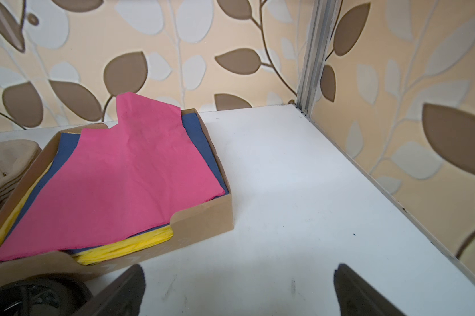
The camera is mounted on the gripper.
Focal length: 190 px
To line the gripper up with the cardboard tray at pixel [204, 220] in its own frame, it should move 3.4cm to the left and 4.6cm down.
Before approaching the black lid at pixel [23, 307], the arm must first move 15.0cm to the left and 5.3cm down.
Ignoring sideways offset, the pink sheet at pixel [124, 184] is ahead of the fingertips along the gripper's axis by 11.4cm.
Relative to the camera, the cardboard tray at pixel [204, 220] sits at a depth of 19.7cm.
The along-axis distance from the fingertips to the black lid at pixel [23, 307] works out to 1.5cm.
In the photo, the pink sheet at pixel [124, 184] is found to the left of the gripper.
